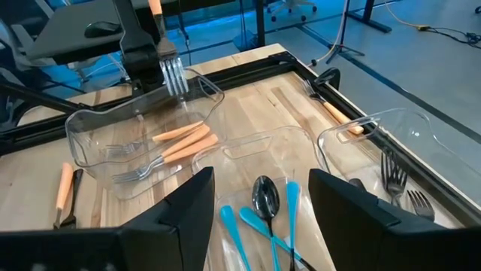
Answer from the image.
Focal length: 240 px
<question>Looking down the gripper's axis, how far ahead of the tips is the orange handle seen at [211, 139] in mm? Answer in JSON.</question>
<answer>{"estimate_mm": 362}</answer>
<question>How far is the orange handle seen at [211, 139] displaced sideways from the gripper fingers in mm? Answer in JSON. Use signs: + is left.</question>
<answer>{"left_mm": 80}</answer>
<question>how far left-right is the orange-handled fork seen at [189, 146] relative to the hand
Report lengths in mm. Answer in JSON. Count left as positive.</question>
<answer>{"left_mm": 121}</answer>
